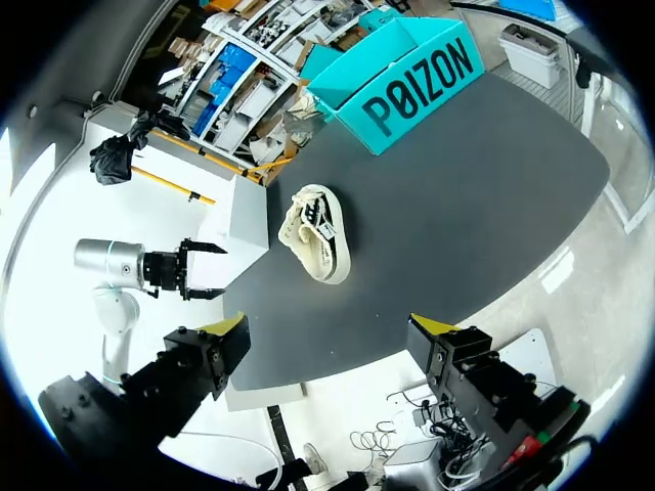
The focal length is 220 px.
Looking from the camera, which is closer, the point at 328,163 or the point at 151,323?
the point at 328,163

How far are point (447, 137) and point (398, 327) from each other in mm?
377

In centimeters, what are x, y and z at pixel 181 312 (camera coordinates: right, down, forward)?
(-110.1, 51.1, 127.1)

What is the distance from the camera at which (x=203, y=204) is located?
1.96 m

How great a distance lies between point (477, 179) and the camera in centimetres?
29.7

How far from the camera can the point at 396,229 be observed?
384 mm

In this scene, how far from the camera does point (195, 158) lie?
1892 millimetres

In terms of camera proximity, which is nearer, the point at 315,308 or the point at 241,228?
the point at 315,308

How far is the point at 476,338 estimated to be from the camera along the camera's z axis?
6.8 cm

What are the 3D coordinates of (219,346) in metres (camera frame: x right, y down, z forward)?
(-0.048, 0.045, 0.078)

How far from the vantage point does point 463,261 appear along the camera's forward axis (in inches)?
11.28

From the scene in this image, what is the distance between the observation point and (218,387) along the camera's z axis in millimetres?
70

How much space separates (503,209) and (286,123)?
80.46 inches

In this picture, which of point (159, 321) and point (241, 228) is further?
point (159, 321)

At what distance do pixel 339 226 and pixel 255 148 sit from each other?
2.53 metres

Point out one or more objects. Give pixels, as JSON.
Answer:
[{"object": "shoe", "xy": [319, 242]}]

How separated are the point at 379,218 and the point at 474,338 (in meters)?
0.36

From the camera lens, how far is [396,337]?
0.32 m
